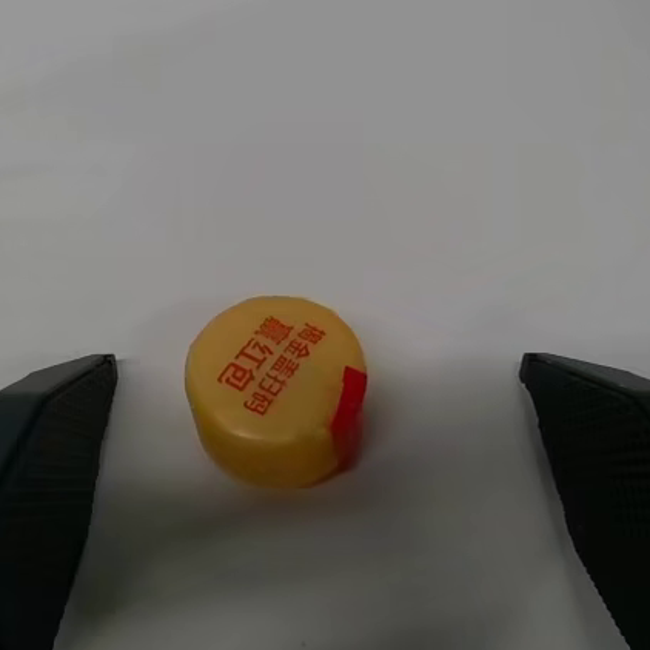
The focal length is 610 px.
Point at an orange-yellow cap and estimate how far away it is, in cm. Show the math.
Pixel: (276, 373)
Opposite edges: (267, 486), (282, 297)
Size in pixels = √((282 - 267)² + (486 - 297)²) = 190 px
Physical size ≈ 3.0 cm
Depth = focal length × physical size / size in pixels = 610 × 3.0 / 190 = 9.6 cm
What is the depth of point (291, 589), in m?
0.09
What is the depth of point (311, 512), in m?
0.10
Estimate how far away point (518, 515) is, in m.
0.10
